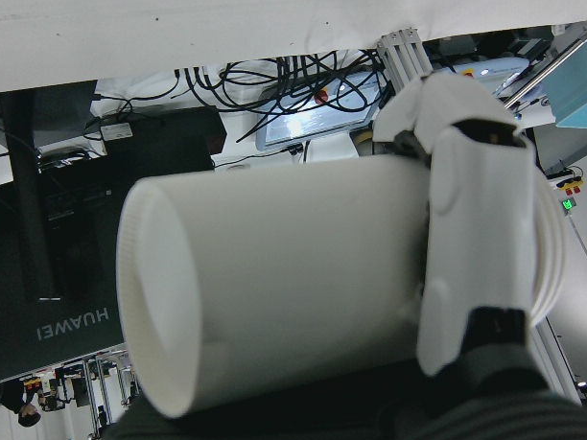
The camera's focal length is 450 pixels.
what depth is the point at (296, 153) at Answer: 1187 mm
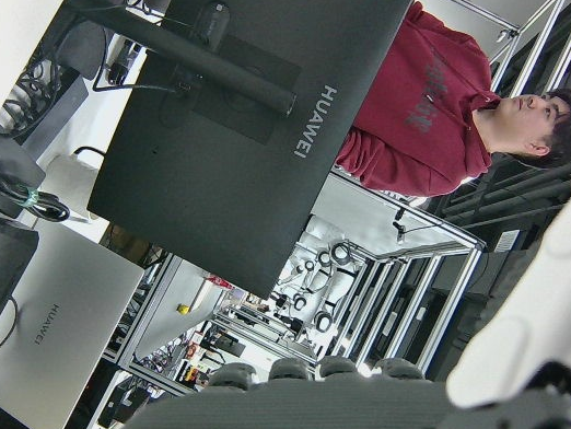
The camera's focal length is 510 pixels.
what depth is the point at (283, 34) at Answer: 733 mm
